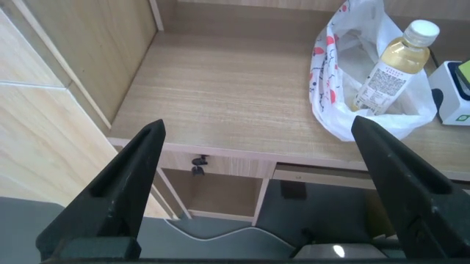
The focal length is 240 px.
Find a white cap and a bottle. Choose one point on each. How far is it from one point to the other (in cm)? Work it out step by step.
White cap: pixel (421, 31), depth ≈ 32.3 cm
Bottle: pixel (405, 56), depth ≈ 34.7 cm
Offset across the image ≈ 2.5 cm
Depth offset = 34.7 - 32.3 = 2.4 cm
Straight-line distance = √(offset across the image² + depth offset²) = √(2.5² + 2.4²) = 3.5 cm
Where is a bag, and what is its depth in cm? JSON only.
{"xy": [356, 36], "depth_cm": 56.4}
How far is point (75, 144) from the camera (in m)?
0.486
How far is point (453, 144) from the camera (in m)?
0.431
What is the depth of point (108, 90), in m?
0.427
